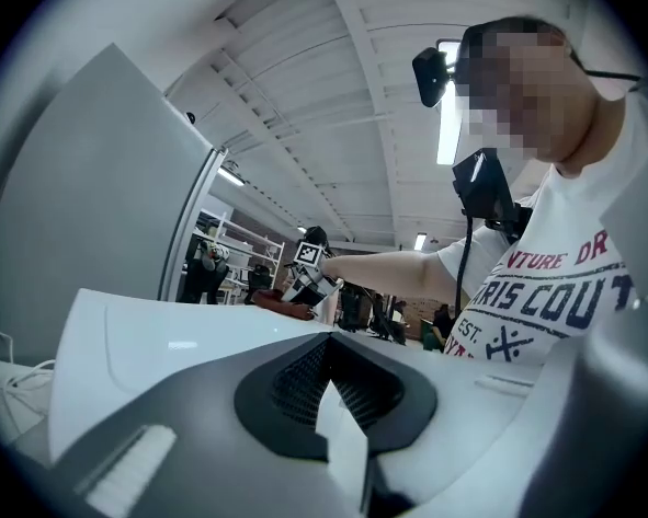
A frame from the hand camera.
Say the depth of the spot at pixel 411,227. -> 382.0 cm
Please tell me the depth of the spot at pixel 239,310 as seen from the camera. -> 35.5 cm
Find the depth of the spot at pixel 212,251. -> 159.7 cm
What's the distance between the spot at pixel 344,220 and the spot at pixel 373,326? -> 282.3 cm
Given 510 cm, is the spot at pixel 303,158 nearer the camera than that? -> yes
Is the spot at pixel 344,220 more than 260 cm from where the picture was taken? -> yes
